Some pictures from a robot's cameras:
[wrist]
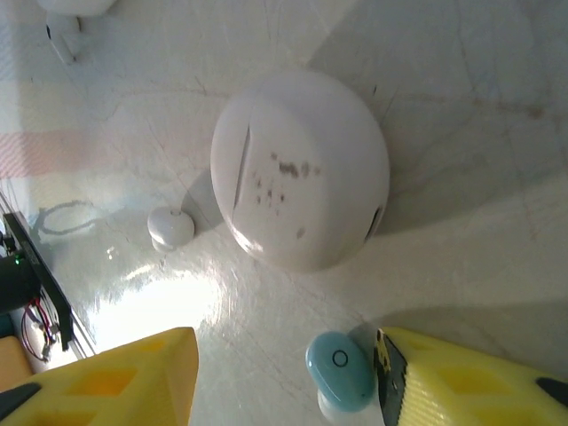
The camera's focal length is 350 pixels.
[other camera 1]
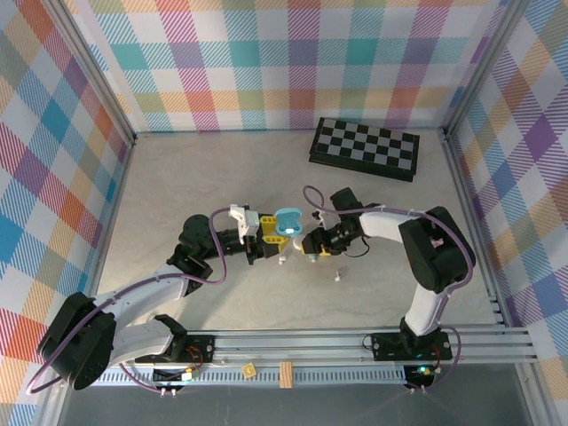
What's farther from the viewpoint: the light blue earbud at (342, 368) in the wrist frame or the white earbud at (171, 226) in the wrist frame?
white earbud
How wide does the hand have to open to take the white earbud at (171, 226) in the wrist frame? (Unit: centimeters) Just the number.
1.9
